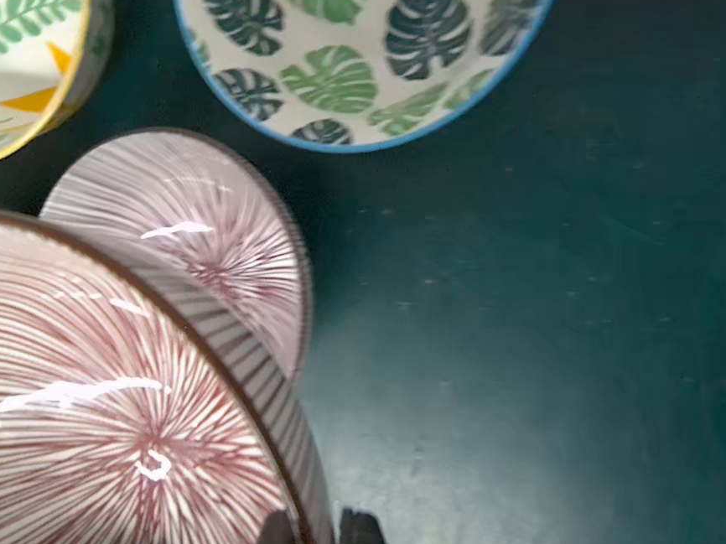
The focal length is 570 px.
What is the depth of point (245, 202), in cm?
18.6
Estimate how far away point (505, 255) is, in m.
0.219
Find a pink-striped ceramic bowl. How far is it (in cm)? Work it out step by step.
Pixel: (159, 194)
Edge pixels: (87, 153), (311, 296)
Span in pixels = √((311 - 87)² + (296 - 153)²) = 266 px
Physical span ≈ 9.1 cm
Distance from the camera = focal length × physical span / span in pixels = 570 × 9.1 / 266 = 19.5 cm
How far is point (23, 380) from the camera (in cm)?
12.5
